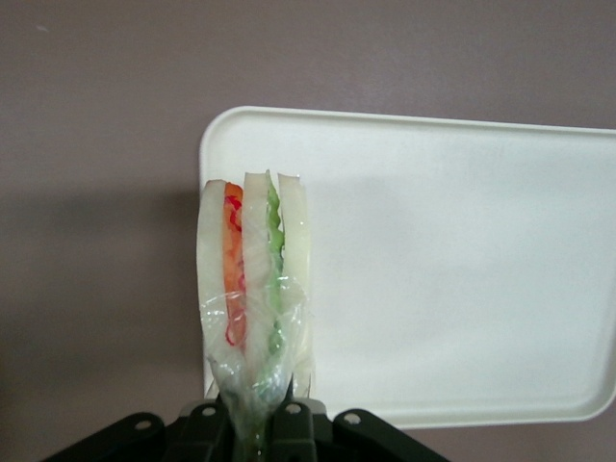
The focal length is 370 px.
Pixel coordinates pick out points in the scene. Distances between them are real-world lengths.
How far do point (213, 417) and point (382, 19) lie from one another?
27.7 centimetres

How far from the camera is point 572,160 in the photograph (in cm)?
31.2

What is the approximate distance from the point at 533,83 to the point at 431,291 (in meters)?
0.19

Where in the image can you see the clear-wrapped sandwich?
[252, 288]

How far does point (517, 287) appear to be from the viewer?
330 mm

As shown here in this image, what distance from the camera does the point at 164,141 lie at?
0.27 metres

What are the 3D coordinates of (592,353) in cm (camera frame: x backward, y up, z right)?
(-35.4, -11.3, 26.9)

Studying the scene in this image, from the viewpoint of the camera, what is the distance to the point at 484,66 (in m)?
0.29

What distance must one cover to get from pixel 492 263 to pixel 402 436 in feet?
0.85

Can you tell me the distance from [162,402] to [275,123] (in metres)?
0.25

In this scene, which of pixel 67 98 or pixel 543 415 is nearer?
pixel 67 98

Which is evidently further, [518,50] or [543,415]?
[543,415]

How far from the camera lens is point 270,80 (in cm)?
27.0

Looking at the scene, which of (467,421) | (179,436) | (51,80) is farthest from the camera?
(467,421)

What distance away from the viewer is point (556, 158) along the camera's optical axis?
1.016 ft

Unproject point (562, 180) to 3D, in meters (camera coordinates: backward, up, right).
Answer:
(-0.315, 0.047, 0.214)

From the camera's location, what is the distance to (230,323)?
133 millimetres

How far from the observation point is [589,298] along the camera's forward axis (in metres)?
0.34
